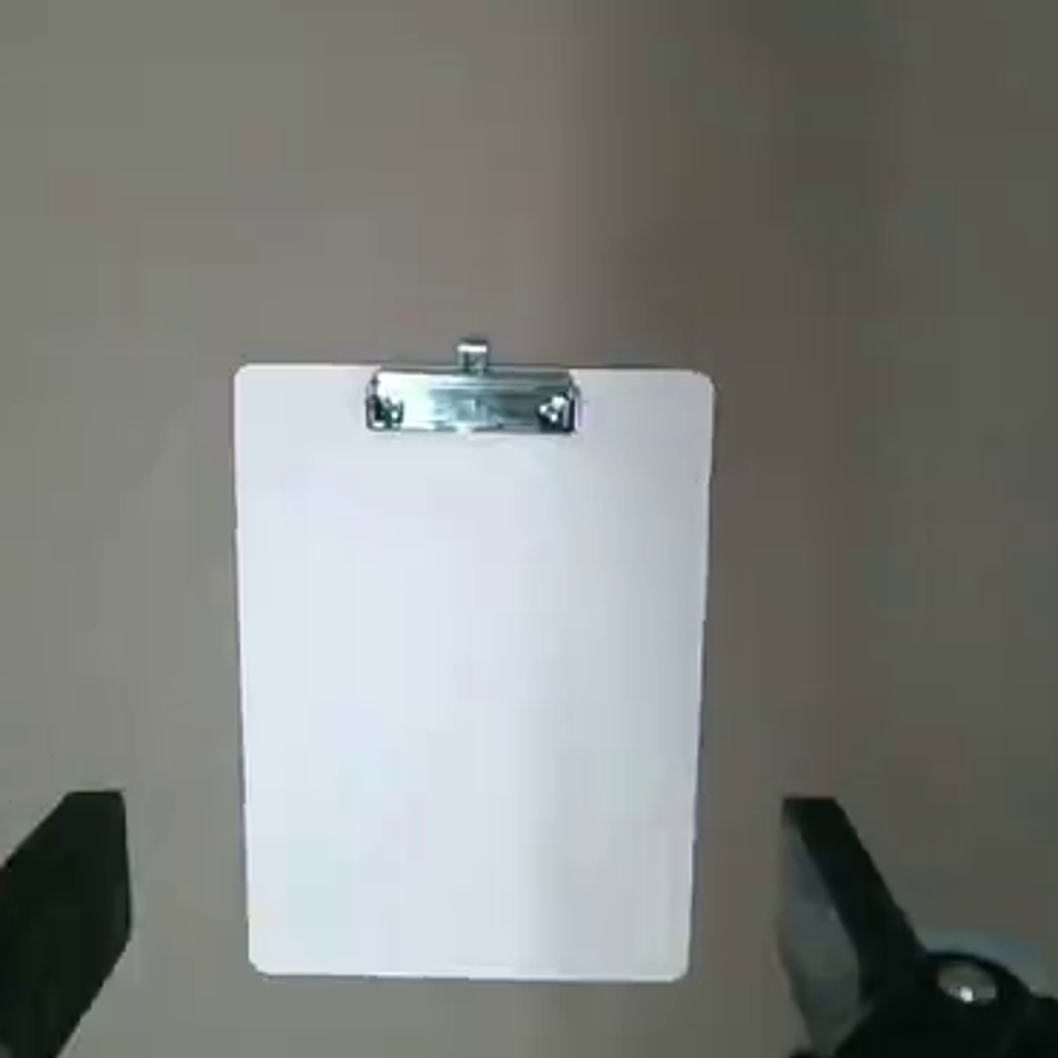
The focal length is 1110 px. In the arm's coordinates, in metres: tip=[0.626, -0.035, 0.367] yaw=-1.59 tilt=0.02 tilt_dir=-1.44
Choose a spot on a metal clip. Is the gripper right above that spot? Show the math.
Metal clip: at (473, 396)
Going straight down, the gripper lands at: (502, 464)
Offset right in the image: about -0.014 m
Offset up in the image: about 0.032 m
Image right, in the arm's axes = (cos(yaw), sin(yaw)) = (cos(-1.59), sin(-1.59)) = (-0.019, -1.000)
Image up, in the arm's axes = (-sin(yaw), cos(yaw)) = (1.000, -0.019)
Move = offset right * image right + offset up * image up = -0.014 * (-0.019, -1.000) + 0.032 * (1.000, -0.019) = (0.032, 0.013) m
New position = tip + move = (0.626, -0.035) + (0.032, 0.013) = (0.658, -0.022) m
Length of the move = sqrt(0.032^2 + 0.013^2) = 0.035 m
Lined up (within 0.02 m)? 0.035 >= 0.02, so no
